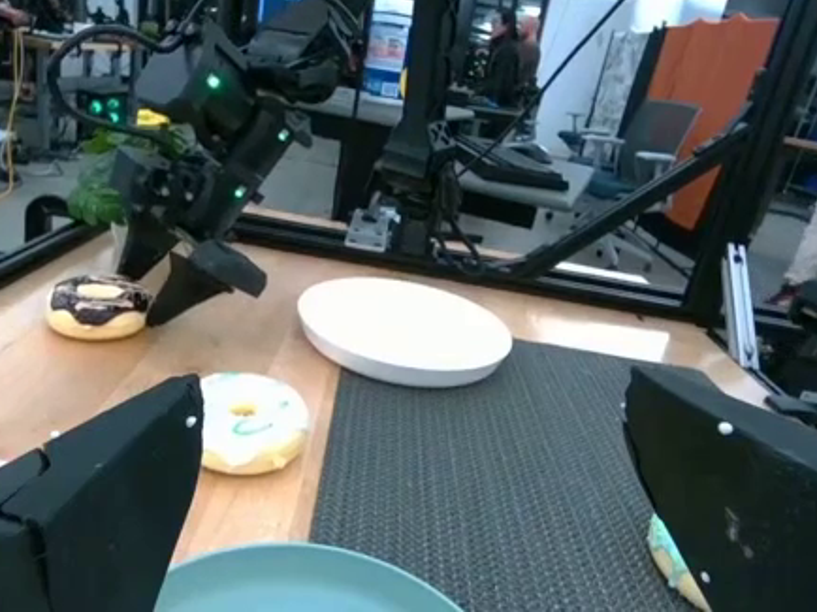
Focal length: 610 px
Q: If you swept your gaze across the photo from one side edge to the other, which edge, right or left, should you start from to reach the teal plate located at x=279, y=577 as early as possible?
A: left
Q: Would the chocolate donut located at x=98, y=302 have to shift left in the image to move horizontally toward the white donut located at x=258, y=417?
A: no
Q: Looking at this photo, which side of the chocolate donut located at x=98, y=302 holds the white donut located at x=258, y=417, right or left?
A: right
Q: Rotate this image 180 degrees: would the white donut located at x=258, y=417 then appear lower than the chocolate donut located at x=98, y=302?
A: no
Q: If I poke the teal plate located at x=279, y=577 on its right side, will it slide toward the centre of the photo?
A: no
